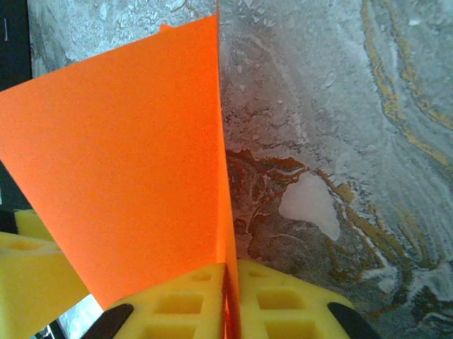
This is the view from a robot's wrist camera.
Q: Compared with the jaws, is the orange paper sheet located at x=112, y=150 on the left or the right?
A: left
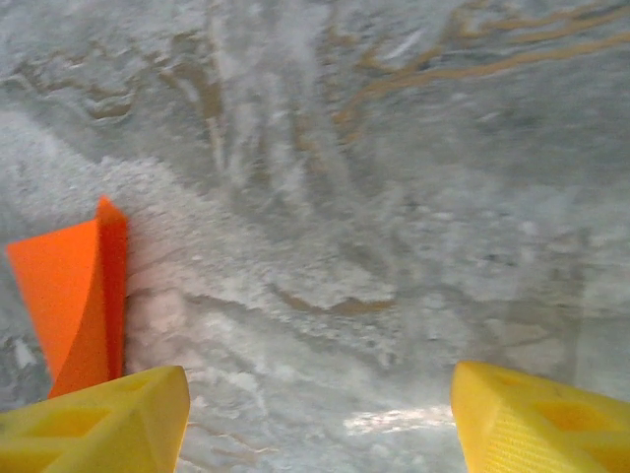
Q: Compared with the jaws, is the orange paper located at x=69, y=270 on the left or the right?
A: left
